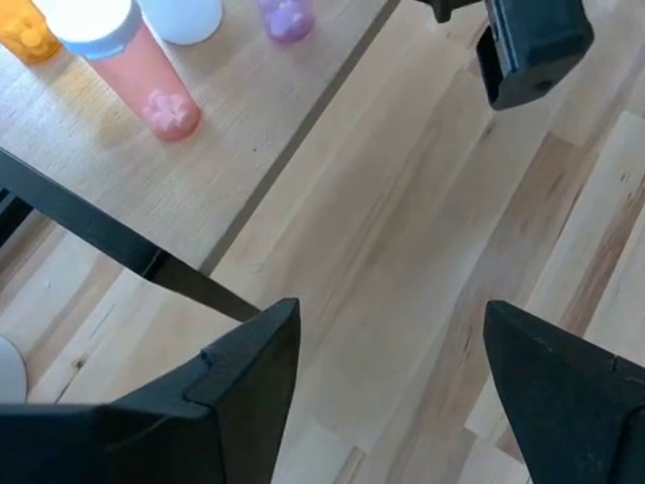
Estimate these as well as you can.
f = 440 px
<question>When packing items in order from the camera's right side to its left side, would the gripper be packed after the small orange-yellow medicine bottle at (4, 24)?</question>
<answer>no</answer>
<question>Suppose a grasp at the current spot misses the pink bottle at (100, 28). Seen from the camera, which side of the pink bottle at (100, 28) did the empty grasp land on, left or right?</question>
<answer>right</answer>
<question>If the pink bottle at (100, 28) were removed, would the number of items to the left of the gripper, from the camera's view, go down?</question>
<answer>yes</answer>
